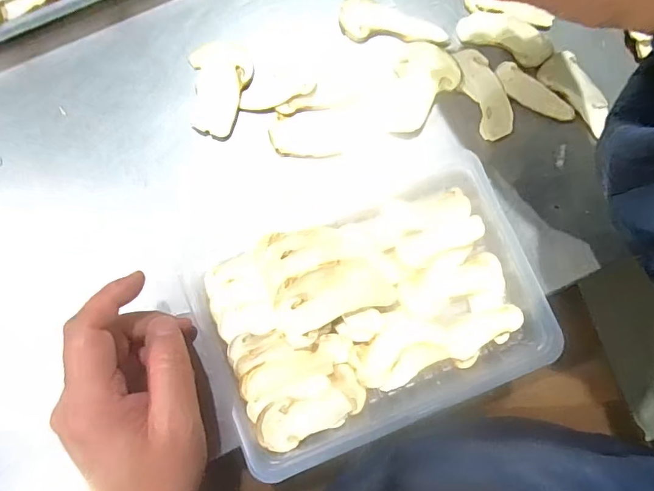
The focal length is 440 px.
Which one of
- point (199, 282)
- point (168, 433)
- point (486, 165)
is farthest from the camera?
point (486, 165)

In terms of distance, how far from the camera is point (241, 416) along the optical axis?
26.8 centimetres

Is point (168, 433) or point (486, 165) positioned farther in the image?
point (486, 165)

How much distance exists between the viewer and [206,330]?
27.7 cm

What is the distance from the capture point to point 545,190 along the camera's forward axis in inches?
12.30

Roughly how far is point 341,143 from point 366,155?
2.0cm

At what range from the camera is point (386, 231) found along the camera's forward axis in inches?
11.67

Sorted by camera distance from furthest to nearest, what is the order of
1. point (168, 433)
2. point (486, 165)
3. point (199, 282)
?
point (486, 165)
point (199, 282)
point (168, 433)

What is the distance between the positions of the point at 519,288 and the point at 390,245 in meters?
0.09

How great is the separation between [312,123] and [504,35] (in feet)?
0.51

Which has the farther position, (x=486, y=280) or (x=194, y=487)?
(x=486, y=280)

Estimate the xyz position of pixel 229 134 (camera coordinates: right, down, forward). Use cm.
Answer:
(-7.0, -7.9, 31.5)

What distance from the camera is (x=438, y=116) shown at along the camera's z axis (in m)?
0.32

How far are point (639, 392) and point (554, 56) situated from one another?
2.667 feet

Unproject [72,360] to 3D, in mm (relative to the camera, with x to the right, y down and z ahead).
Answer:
(-128, 58, 222)

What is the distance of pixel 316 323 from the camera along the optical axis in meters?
0.28

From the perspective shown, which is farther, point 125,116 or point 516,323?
point 125,116

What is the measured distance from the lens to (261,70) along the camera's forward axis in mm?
320

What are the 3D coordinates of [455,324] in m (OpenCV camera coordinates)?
(0.085, 0.052, 0.293)

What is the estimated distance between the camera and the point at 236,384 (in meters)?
0.27

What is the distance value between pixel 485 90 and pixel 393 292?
0.16 m

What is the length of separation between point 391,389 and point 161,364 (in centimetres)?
14.2

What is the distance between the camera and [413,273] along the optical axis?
11.61 inches
